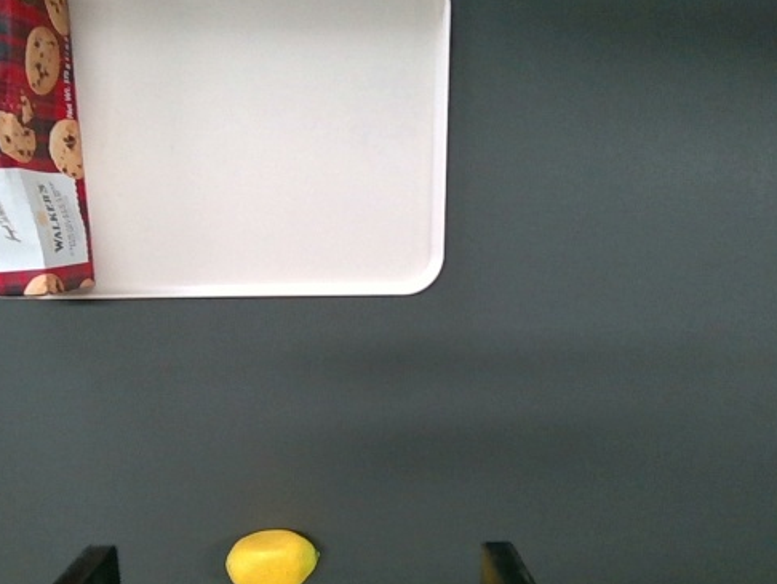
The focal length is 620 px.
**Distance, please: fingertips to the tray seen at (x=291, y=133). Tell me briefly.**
approx 43 cm

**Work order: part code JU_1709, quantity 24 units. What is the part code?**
JU_1709

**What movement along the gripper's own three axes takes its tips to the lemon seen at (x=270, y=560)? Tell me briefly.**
Should be 5 cm left, 21 cm down and 37 cm forward.

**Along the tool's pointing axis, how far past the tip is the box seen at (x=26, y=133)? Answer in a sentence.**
I'd say 33 cm.

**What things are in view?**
A white tray, a red plaid Walker's cookie package, a yellow lemon-like fruit and two dark gripper fingertips are in view.

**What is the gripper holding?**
Nothing

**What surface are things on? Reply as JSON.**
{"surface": "plain flat surface", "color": "dark grey"}

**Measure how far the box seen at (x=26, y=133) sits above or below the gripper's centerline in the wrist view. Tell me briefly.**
Just 16 cm up.

